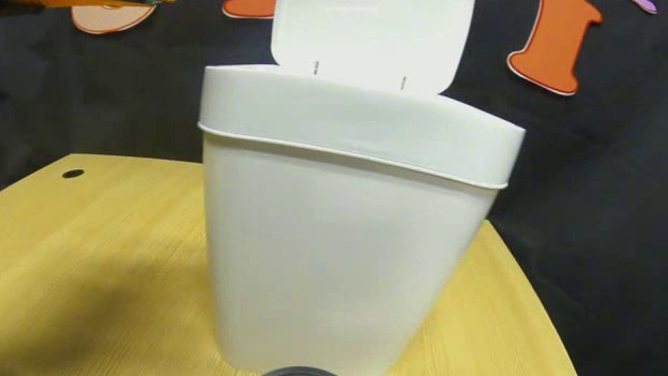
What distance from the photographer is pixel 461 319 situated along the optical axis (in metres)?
0.410

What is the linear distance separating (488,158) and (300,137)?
0.355ft

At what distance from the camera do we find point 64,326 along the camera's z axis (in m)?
0.265

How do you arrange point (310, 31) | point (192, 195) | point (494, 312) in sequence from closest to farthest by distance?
point (310, 31) < point (494, 312) < point (192, 195)

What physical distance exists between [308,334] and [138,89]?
69.8 centimetres

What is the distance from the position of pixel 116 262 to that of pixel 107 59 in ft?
1.806

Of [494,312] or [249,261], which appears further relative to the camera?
[494,312]

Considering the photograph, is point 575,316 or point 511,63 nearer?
point 511,63

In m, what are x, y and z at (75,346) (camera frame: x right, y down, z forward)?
(-0.274, 0.170, 0.245)

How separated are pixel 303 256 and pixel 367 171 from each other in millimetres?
79

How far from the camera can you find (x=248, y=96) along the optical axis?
0.185m

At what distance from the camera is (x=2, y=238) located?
37.5cm

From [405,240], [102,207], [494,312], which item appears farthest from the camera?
[102,207]

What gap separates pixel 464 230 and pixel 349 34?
0.262 m

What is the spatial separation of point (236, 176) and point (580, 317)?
83.4cm

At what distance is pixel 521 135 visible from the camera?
0.622ft

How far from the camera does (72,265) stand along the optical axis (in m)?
0.365

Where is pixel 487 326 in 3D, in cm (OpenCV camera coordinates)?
(22.2, 20.0, 40.6)

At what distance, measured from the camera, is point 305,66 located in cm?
35.8

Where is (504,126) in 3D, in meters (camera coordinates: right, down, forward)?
(0.100, -0.047, 0.182)

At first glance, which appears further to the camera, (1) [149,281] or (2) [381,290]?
(1) [149,281]

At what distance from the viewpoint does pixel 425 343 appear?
356 millimetres

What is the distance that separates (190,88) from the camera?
649 millimetres
